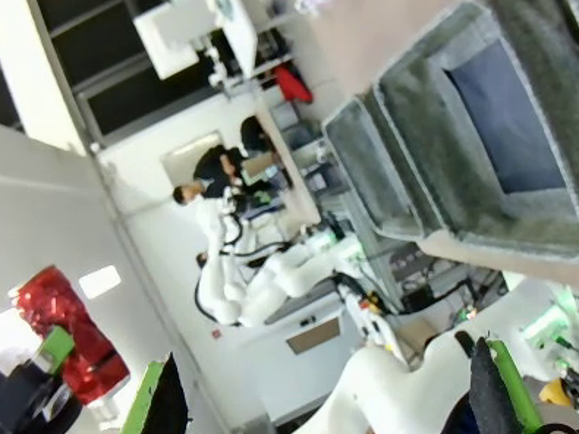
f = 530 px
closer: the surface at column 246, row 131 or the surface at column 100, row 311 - the surface at column 246, row 131
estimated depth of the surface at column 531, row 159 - 0.51 m
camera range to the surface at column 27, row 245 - 3.34 m
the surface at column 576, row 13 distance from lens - 0.26 m
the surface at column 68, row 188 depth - 4.73 m
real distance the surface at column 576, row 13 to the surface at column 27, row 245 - 3.65 m
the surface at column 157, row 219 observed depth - 5.90 m
